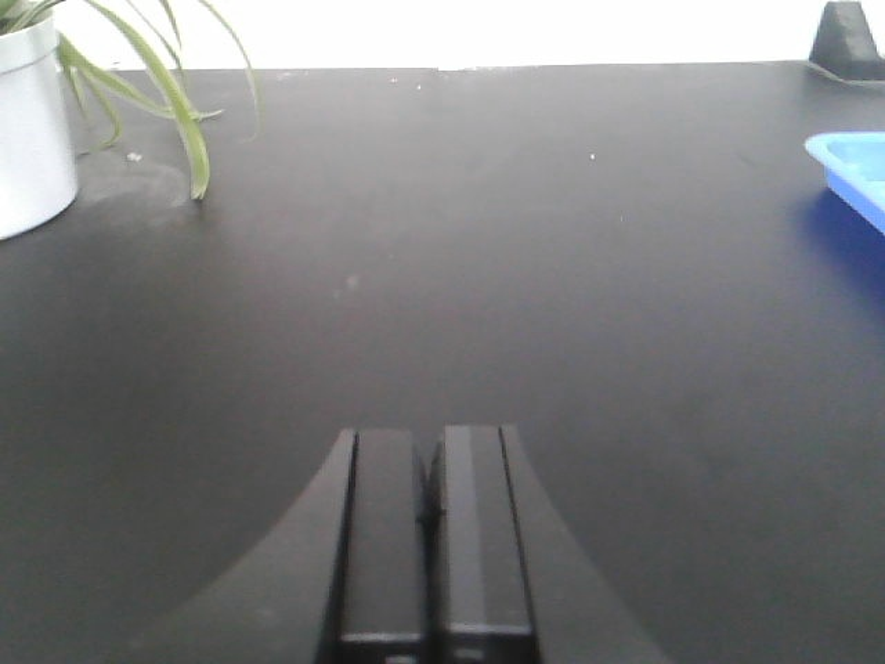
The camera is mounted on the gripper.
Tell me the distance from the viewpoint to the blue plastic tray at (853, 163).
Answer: That's 54.3cm.
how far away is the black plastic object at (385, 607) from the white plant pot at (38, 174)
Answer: approx 49.3cm
